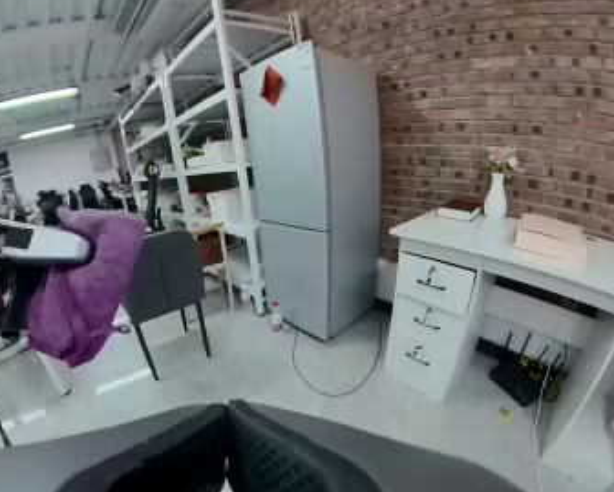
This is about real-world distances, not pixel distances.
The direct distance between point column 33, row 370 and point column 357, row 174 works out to 2.62 m.
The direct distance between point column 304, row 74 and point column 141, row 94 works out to 2.63 m.
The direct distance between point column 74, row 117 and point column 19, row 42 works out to 2.18 m.
